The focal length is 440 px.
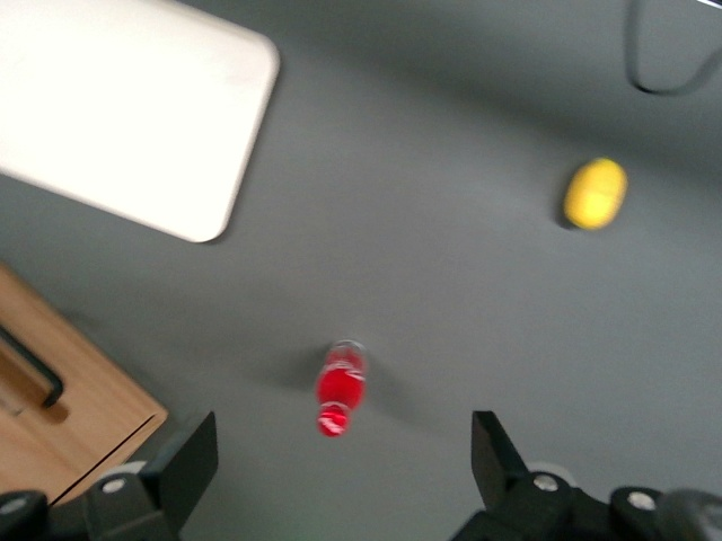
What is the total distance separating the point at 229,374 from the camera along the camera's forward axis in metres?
0.605

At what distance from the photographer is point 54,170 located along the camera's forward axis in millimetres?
563

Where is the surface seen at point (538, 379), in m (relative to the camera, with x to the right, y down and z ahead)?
(0.239, 0.151, 0.601)

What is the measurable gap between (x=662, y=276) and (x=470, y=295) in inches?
10.24

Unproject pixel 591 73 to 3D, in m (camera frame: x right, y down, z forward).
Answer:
(0.285, -0.250, 0.545)

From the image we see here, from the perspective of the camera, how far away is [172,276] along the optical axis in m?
0.585

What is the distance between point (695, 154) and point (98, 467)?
810 millimetres

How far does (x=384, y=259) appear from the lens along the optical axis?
1.900 ft

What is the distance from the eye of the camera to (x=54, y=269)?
1.918ft

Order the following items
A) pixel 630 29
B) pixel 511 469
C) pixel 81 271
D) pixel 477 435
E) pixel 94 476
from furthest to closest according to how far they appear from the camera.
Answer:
pixel 81 271 → pixel 630 29 → pixel 94 476 → pixel 477 435 → pixel 511 469

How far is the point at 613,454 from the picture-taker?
0.617 meters

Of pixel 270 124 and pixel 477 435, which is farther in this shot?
pixel 270 124

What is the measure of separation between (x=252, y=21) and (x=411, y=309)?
419 mm

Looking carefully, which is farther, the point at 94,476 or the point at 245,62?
the point at 245,62

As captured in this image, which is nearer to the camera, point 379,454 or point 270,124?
point 270,124

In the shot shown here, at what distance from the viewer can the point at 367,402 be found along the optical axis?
60.8 centimetres

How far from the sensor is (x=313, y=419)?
61.2 cm

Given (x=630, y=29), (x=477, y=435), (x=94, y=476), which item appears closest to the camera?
(x=477, y=435)

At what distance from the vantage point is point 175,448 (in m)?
0.117

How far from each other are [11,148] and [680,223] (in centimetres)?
88.2

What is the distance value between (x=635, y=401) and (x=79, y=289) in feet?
2.582

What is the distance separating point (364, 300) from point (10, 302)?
44.8 cm

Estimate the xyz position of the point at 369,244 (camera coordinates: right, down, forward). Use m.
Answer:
(0.004, -0.036, 0.576)
